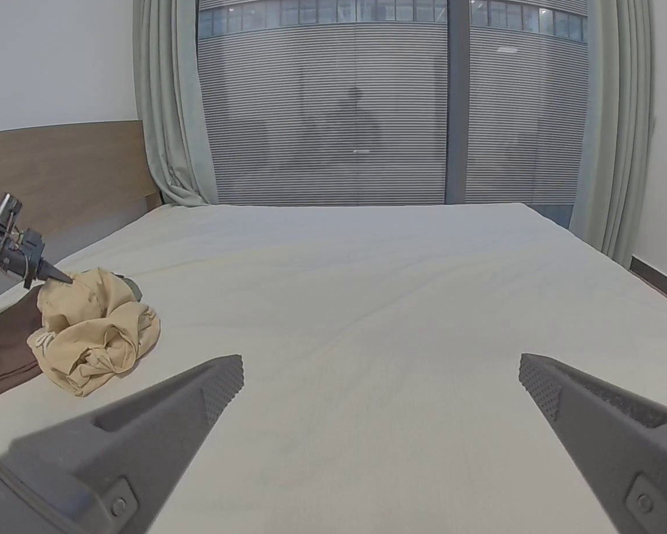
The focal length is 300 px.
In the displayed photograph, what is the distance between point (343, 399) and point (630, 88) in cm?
177.3

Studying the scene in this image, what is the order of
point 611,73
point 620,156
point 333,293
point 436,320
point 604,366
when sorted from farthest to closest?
point 620,156
point 611,73
point 333,293
point 436,320
point 604,366

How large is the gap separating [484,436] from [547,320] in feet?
1.031

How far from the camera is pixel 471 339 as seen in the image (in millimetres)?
524

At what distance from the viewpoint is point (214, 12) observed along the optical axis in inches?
47.88

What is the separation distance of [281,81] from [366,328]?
4.446ft

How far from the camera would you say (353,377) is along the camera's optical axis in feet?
1.601

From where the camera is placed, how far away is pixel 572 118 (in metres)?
1.135

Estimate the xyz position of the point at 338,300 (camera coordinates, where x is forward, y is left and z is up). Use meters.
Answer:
(0.695, -0.010, -0.077)

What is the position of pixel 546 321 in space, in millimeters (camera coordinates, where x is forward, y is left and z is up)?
(526, -425, -129)

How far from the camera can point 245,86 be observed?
1.390 metres

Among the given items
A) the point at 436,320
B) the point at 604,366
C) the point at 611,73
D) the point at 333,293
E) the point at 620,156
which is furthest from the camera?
the point at 620,156

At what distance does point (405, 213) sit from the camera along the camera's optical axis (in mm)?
1264

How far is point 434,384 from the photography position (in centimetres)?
45.1

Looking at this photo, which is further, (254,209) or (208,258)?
(254,209)

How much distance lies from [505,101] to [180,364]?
161.8 centimetres

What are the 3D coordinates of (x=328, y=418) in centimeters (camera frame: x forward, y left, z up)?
(42.4, 1.1, -21.8)

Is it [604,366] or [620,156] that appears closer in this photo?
[604,366]

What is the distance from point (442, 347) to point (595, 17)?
1.667 meters

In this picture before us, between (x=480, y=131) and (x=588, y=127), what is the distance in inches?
22.64

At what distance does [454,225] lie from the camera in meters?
1.077

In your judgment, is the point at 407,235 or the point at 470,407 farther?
the point at 407,235

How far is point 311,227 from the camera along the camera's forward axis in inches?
45.40
